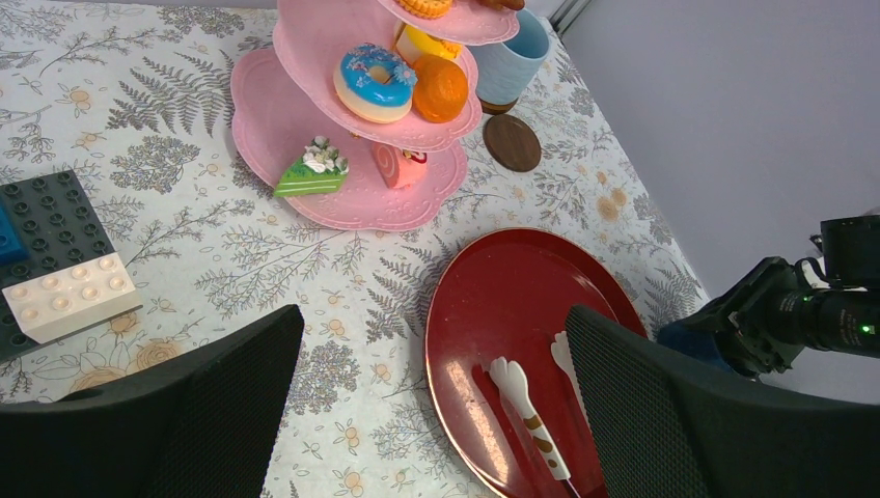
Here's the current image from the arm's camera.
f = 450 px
Q1. I need the width of the blue-iced donut at x=377, y=99.
A1. around 6.3 cm

Q2. For the building-block board at x=75, y=298 and the green cake slice at x=315, y=175, whose distance to the camera is larger?
A2. the green cake slice

